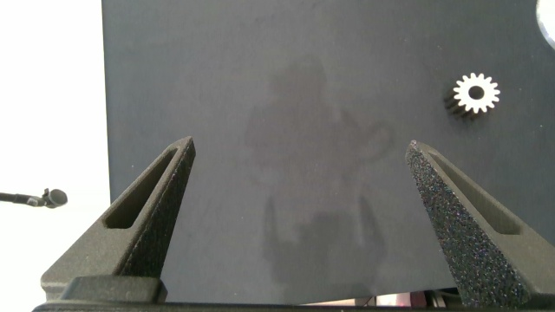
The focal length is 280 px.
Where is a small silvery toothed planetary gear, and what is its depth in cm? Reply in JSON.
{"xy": [473, 96], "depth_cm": 28.8}
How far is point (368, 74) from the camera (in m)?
0.323
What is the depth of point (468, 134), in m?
0.295
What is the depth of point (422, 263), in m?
0.287
